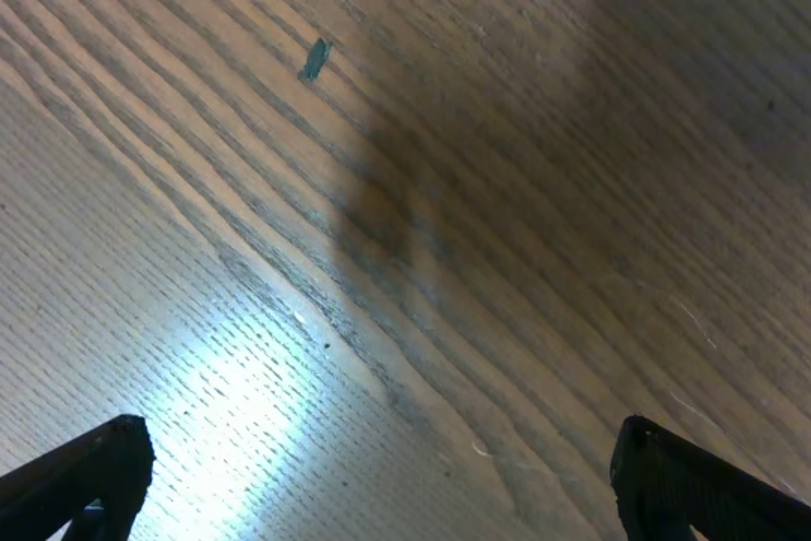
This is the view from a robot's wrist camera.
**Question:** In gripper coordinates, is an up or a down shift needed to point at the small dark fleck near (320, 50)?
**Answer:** Up.

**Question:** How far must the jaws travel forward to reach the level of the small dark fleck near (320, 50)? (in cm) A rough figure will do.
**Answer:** 11 centimeters.

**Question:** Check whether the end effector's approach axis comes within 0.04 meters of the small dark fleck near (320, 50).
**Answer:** No.

